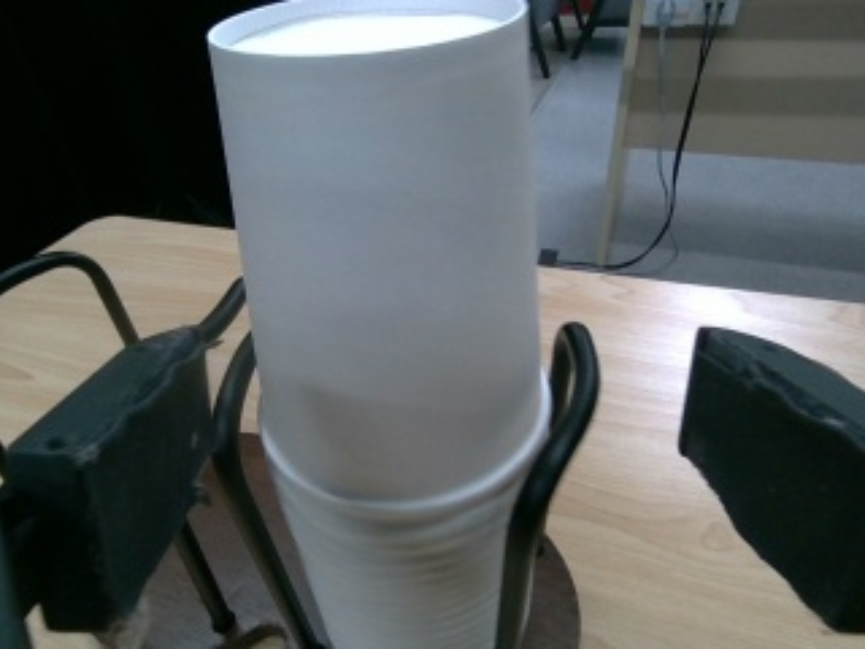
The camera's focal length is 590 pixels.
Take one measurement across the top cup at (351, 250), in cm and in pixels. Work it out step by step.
Real size ≈ 5.7 cm
Opposite edges: (242, 256), (534, 240)
Apparent size = √((534 − 242)² + (256 − 240)²) = 292 px
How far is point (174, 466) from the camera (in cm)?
8.0
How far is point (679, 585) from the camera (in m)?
0.223
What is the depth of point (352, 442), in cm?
12.2
